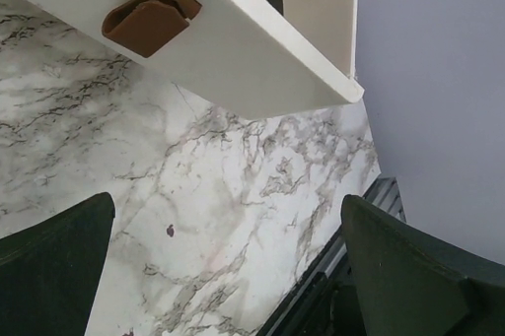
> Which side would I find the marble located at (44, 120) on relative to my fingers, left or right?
left
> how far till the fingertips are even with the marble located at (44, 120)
approximately 8.5cm
